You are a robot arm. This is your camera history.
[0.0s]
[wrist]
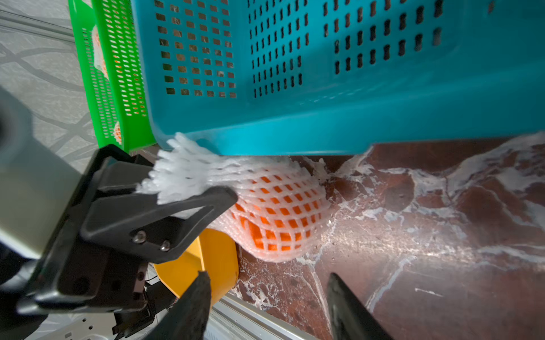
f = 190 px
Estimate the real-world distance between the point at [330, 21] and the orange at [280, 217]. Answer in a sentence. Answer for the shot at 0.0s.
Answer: They're about 155 millimetres apart.
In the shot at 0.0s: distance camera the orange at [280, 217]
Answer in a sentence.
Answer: The depth is 128 millimetres.
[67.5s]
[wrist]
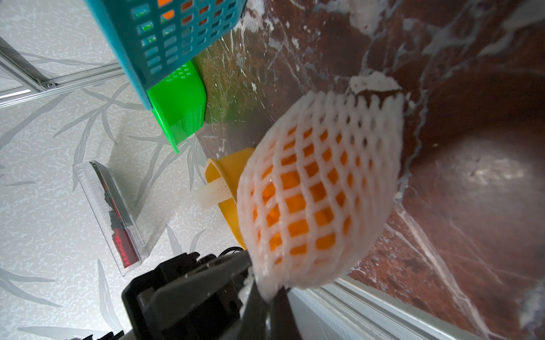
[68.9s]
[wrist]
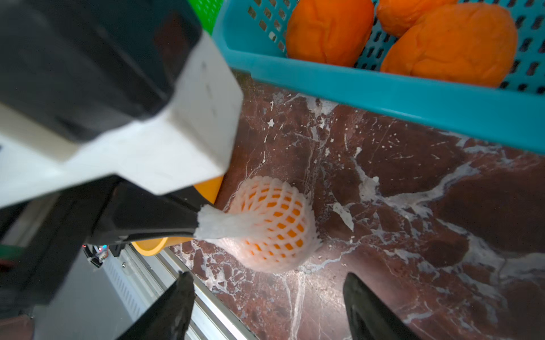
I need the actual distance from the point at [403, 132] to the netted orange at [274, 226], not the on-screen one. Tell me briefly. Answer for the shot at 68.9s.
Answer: About 138 millimetres.
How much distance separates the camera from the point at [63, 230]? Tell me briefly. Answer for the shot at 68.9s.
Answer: Close to 70 millimetres.
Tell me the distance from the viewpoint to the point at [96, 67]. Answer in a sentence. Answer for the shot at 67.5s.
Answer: It's 690 millimetres away.
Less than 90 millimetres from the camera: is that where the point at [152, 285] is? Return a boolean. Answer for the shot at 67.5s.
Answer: False
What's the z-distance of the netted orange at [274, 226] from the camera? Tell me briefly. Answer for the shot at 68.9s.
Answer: Estimated at 135 millimetres.
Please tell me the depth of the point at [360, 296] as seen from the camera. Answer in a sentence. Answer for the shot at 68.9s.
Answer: The point at [360, 296] sits about 77 millimetres away.
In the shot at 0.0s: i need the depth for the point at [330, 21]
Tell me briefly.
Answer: Maybe 159 millimetres.
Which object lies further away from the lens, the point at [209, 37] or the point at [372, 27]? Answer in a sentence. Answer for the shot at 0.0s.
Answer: It would be the point at [209, 37].
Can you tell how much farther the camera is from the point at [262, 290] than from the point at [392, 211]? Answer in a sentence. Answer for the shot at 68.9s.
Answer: It's 49 millimetres farther away.
